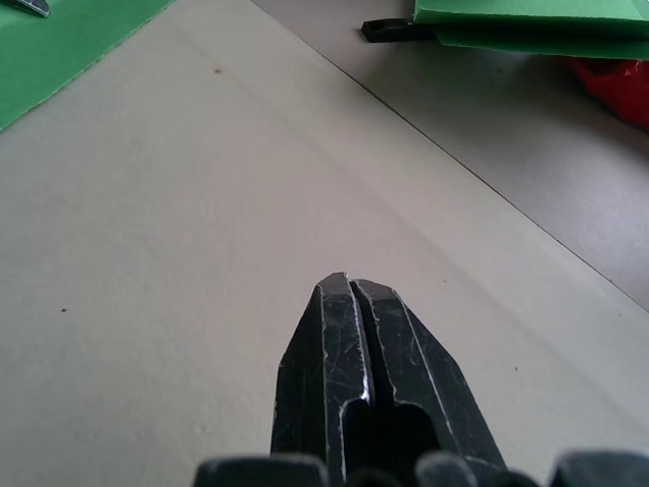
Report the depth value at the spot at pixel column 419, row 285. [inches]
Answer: 6.4 inches
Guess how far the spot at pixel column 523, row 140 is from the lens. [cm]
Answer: 22.8 centimetres
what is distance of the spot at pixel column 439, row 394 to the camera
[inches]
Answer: 2.4 inches
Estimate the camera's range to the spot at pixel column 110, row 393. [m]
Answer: 0.118 metres
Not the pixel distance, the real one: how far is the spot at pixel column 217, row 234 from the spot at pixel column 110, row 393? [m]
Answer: 0.063 metres
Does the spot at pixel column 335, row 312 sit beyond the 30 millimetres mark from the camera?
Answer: yes
